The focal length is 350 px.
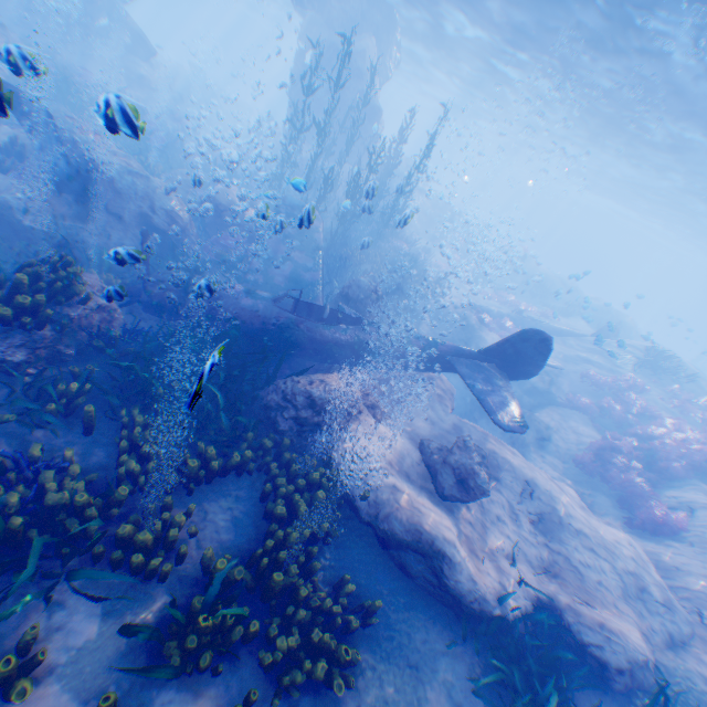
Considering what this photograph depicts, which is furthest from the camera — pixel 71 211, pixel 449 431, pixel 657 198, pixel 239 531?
pixel 657 198

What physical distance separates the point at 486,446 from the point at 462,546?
3058 millimetres

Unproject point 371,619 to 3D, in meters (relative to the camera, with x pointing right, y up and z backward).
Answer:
(0.27, -3.93, -5.22)

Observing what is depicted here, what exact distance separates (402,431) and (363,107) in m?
16.4

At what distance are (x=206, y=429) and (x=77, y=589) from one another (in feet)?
9.61

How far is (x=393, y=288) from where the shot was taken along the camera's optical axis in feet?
56.5

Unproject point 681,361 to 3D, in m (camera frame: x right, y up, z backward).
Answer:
(20.11, -0.51, -21.70)

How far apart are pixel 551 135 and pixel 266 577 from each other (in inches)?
1629

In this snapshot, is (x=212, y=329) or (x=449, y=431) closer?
(x=212, y=329)

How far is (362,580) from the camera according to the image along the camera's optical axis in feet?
19.3

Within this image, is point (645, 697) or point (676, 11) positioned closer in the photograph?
point (645, 697)

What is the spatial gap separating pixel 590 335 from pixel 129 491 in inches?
1044

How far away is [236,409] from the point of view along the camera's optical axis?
7496 mm

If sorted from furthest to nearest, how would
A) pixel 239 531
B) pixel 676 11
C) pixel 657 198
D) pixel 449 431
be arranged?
pixel 657 198, pixel 676 11, pixel 449 431, pixel 239 531

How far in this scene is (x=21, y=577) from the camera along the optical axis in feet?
12.0

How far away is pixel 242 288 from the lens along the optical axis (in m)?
9.05

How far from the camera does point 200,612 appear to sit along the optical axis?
4.30m

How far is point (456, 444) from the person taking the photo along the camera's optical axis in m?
7.67

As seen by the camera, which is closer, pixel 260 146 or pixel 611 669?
pixel 611 669

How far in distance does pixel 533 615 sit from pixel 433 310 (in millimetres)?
14690

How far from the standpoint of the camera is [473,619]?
6.13m

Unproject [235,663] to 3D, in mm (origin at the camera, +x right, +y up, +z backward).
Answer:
(-1453, -3828, -4367)

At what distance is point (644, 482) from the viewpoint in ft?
39.7
